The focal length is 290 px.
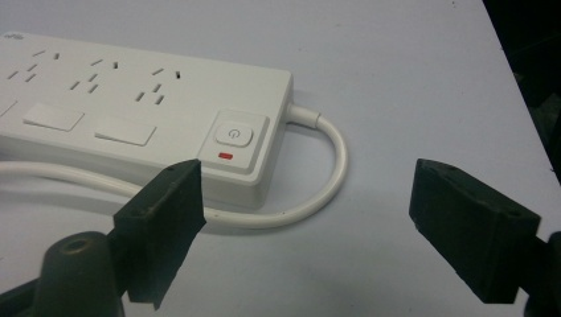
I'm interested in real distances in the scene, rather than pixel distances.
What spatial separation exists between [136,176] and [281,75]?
0.331 feet

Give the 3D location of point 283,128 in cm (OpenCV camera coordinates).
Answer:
(0.2, -1.8, 17.5)

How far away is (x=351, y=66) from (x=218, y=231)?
15.9 cm

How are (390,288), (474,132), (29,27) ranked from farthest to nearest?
(29,27), (474,132), (390,288)

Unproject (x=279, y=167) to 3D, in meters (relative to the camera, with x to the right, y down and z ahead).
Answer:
(0.000, 0.005, 0.169)

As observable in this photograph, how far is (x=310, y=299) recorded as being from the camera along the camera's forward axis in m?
0.13

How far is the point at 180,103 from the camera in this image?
0.538ft

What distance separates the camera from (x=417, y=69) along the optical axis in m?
0.22

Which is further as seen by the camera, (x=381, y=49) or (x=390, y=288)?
(x=381, y=49)

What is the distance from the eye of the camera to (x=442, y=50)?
23.6 cm

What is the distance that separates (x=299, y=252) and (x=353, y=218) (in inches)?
1.34

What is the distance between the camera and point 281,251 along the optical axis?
139mm

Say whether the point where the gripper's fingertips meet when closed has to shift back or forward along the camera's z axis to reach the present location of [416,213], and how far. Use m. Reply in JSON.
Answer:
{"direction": "back", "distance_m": 0.019}

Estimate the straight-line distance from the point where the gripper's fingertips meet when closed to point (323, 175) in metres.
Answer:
0.06

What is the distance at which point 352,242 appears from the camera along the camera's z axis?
0.14 meters

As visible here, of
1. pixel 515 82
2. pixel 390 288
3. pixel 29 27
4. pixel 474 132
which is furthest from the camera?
pixel 29 27

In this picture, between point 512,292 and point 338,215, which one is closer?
point 512,292

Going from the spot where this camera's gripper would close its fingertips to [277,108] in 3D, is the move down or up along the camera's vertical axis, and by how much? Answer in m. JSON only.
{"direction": "up", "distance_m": 0.034}

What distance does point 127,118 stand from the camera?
157mm

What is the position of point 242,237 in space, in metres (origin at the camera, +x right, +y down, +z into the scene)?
(-0.019, 0.039, 0.143)

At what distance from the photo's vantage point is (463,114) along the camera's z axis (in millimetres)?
194

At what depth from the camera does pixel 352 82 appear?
0.21m

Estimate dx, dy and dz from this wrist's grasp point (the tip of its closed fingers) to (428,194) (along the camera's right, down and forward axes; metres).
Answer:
(0.036, 0.005, -0.025)

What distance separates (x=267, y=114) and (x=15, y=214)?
143mm

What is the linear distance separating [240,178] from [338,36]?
174 mm

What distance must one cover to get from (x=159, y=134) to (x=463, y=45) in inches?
9.84

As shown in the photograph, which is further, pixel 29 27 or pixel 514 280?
pixel 29 27
